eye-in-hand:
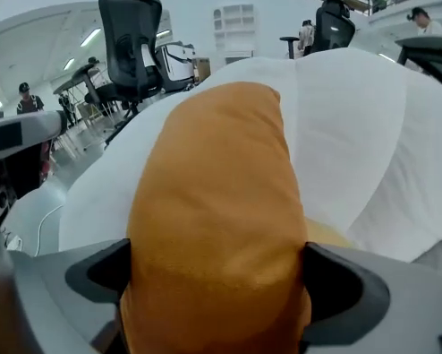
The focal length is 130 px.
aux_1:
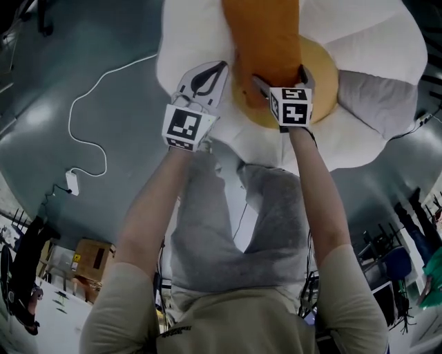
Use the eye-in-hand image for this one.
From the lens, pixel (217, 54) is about 2.400 m away.
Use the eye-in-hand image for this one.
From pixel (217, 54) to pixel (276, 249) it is 3.591 m.
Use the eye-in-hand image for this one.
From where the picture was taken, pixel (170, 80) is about 2.409 m away.
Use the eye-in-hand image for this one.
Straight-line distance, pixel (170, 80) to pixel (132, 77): 2.352 m.
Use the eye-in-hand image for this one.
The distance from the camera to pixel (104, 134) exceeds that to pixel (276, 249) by 1.092 m.
